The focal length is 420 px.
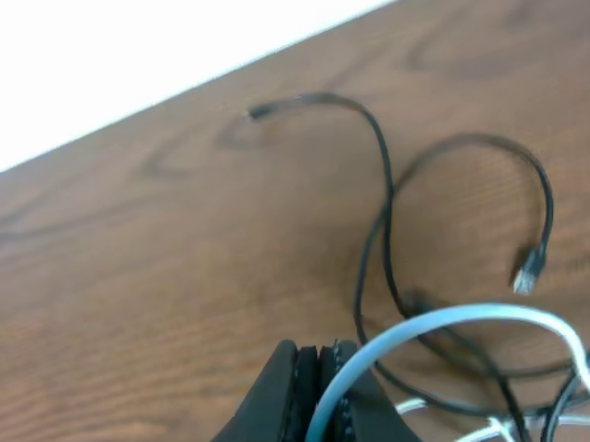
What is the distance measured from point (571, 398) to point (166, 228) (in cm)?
34.6

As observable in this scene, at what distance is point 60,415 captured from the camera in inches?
13.65

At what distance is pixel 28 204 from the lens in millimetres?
477

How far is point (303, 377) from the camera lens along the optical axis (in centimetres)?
8.3

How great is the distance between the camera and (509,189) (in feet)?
1.026

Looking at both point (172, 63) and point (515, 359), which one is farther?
point (172, 63)

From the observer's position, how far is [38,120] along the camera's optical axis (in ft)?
1.561

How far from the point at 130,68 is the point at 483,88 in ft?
1.172

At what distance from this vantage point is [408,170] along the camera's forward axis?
1.141 feet

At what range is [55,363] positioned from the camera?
371 millimetres

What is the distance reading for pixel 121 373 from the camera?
34.6 cm

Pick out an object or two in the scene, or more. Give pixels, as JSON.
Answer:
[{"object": "white cable", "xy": [483, 316]}]

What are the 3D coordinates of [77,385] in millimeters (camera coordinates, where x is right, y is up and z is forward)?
(-181, -137, 355)

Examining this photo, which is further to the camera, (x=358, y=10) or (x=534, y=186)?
(x=358, y=10)

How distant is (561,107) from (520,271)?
153 mm

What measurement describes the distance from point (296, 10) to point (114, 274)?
32.3 cm

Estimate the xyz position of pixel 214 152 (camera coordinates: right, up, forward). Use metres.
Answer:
(-0.081, 0.070, 0.425)

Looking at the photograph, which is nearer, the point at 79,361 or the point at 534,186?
the point at 534,186
